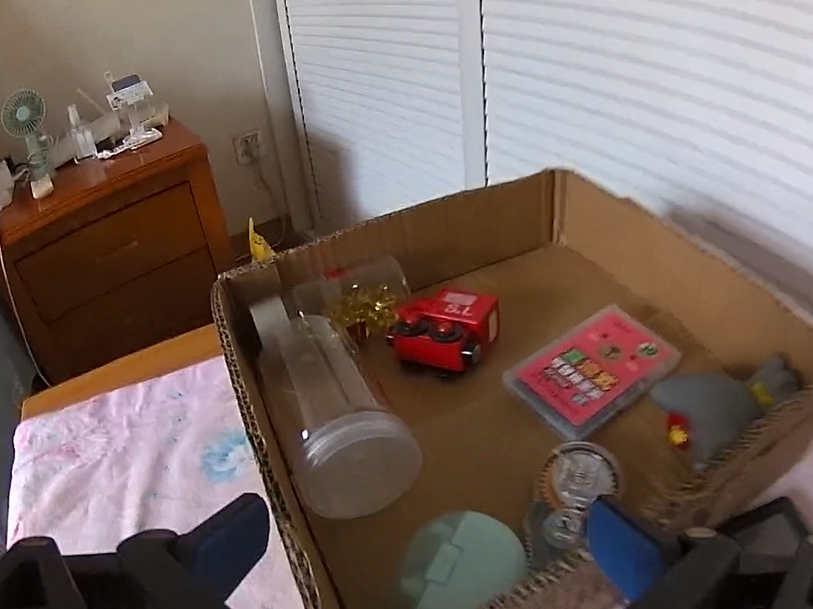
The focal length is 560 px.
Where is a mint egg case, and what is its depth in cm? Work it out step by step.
Position in the image: (459, 568)
Endpoints: (397, 584), (521, 543)
Span in pixels = √((521 - 397)² + (584 - 543)²) = 131 px
Physical span ≈ 5.3 cm
Distance from the camera = focal length · physical span / span in pixels = 560 · 5.3 / 131 = 22.7 cm
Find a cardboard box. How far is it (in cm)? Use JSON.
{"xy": [587, 216], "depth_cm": 37.5}
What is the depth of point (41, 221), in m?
0.806
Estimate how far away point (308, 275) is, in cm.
33.8
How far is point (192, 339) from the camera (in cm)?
38.8
